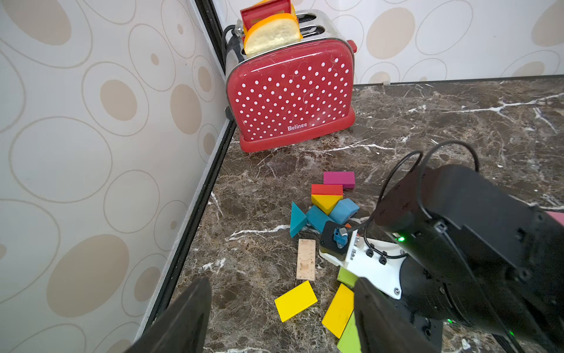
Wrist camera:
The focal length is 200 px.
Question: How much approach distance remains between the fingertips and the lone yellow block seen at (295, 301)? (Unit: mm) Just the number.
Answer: 124

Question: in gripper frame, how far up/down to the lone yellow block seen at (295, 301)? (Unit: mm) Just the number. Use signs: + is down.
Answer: 205

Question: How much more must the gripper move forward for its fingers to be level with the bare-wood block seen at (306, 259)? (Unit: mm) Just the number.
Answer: 170

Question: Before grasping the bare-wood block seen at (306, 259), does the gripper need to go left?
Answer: No

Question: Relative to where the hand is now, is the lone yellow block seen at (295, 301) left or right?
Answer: right

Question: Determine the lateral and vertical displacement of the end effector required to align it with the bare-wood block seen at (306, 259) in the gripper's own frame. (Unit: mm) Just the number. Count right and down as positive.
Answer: [45, 174]

